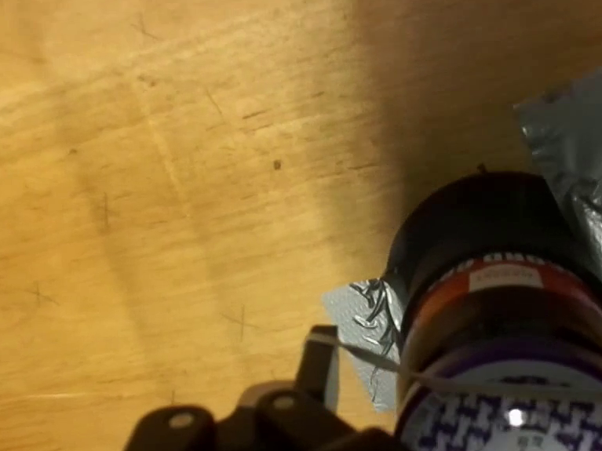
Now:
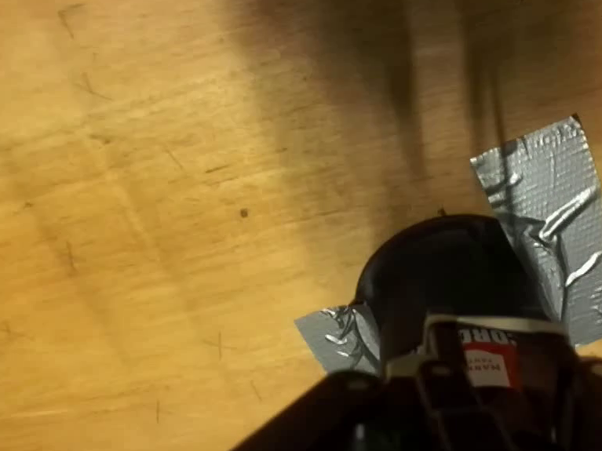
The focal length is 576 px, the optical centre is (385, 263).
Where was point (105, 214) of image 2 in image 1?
[143, 163]
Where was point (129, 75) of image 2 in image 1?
[180, 15]
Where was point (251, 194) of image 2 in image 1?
[285, 143]
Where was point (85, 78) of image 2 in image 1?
[140, 18]
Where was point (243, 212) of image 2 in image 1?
[276, 163]
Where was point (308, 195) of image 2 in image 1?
[343, 146]
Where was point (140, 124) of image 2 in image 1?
[185, 66]
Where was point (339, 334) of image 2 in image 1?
[368, 315]
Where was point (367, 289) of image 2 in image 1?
[399, 256]
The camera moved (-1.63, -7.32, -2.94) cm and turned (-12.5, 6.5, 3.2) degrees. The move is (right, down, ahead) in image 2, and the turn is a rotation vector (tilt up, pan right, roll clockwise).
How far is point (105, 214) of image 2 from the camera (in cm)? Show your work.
Match in image 1: (143, 163)
Lens distortion: small
Without the rotation = (143, 163) rotated by (12.5, -6.5, -3.2) degrees = (33, 33)
Disparity in y = 33 - 214 = -181 px
Pixels from centre = 33 - 263 = -230 px
Depth = (focal length × move down - pixels from centre × move ahead) / disparity = (576 × (-7.32) - (-230) × (-2.94)) / (-181) = (-4216.32 - 676.2) / (-181) = -4892.52 / (-181) = 27.0 cm
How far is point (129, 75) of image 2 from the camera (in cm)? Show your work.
Match in image 1: (180, 15)
Lens distortion: small
Without the rotation = (180, 15) rotated by (12.5, -6.5, -3.2) degrees = (48, -155)
Disparity in y = -155 - 75 = -230 px
Pixels from centre = -155 - 263 = -418 px
Depth = (focal length × move down - pixels from centre × move ahead) / disparity = (576 × (-7.32) - (-418) × (-2.94)) / (-230) = (-4216.32 - 1228.92) / (-230) = -5445.24 / (-230) = 23.7 cm
